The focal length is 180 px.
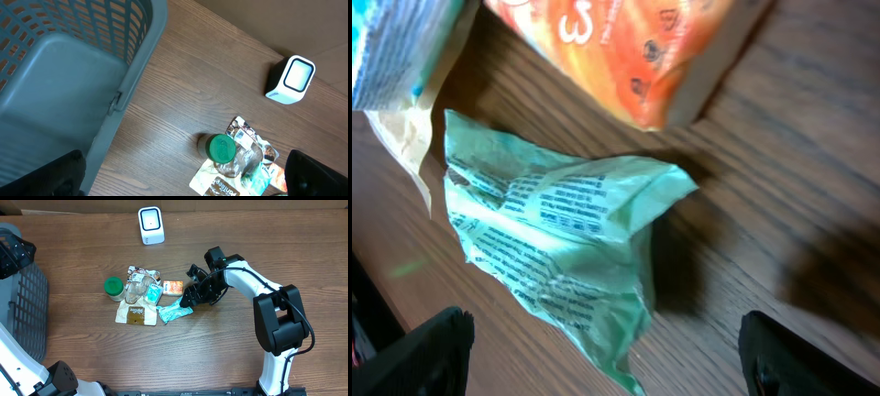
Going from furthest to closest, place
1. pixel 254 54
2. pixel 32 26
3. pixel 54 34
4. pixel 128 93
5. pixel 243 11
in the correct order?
pixel 254 54 → pixel 243 11 → pixel 54 34 → pixel 32 26 → pixel 128 93

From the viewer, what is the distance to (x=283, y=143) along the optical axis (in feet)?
1.743

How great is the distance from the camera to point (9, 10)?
0.327 metres

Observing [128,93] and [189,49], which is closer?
[128,93]

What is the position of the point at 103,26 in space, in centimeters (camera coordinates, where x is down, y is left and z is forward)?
(-14.6, 14.6, 35.7)

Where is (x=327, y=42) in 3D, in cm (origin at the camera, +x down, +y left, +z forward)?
(-15.4, -42.3, 48.3)

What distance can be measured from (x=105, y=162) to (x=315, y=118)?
0.651 meters

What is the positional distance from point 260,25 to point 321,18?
148mm

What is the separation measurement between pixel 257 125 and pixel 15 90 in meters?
0.627

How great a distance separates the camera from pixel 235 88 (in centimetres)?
53.1

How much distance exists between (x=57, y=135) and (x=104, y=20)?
27.6 centimetres

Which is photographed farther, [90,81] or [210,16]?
[210,16]

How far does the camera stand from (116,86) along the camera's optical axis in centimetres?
44.4

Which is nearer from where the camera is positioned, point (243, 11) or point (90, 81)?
point (90, 81)

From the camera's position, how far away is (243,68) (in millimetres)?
548

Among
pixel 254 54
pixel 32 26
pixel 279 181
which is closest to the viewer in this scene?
pixel 32 26

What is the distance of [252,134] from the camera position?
1.613 ft

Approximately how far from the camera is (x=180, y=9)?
0.541 m

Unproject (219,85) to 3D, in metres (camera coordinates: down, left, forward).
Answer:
(-0.040, -0.132, 0.522)

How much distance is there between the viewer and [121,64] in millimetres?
451

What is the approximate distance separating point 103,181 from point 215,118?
328 millimetres

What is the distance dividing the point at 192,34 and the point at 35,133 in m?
0.476

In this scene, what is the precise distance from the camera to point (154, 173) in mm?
443
